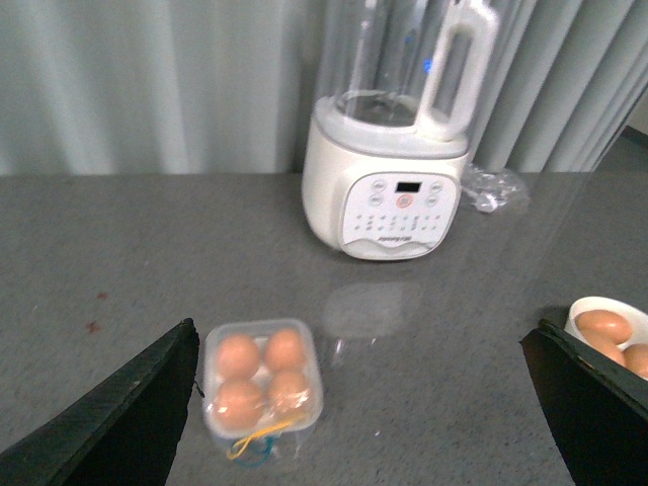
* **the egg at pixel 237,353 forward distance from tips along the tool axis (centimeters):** 18.7
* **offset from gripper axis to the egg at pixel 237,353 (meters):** 0.085 left, 0.190 down
